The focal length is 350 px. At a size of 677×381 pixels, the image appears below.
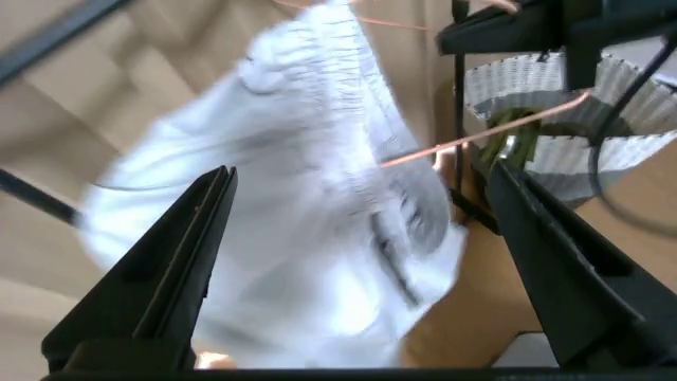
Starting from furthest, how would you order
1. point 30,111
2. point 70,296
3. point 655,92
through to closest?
point 655,92 → point 70,296 → point 30,111

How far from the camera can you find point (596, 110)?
41.55 inches

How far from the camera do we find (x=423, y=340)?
43.25 inches

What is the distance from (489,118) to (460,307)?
2.043 ft

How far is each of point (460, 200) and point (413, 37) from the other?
2.120ft

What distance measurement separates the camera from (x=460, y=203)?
130.4cm

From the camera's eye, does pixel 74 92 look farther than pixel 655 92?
No

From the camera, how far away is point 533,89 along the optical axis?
3.694 ft

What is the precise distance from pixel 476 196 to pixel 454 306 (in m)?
0.430

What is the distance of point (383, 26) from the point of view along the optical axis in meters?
0.836

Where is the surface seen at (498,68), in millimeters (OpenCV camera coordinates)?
(499, -379, 1083)

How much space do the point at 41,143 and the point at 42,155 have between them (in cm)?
1.8

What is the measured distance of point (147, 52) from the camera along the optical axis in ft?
1.667

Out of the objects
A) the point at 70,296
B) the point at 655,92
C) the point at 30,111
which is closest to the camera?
the point at 30,111

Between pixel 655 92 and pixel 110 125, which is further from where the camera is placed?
pixel 655 92

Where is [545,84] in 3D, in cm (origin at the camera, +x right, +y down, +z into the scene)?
(65.9, -33.7, 110.8)

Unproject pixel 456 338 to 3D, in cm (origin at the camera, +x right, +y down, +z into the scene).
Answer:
(36.6, 46.4, 107.8)

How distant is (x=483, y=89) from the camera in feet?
3.690

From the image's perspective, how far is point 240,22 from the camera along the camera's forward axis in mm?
615

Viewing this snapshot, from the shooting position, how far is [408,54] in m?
0.945

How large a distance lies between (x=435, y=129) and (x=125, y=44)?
0.991 meters

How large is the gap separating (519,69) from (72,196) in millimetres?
1203

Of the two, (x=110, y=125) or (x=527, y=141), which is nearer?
(x=110, y=125)
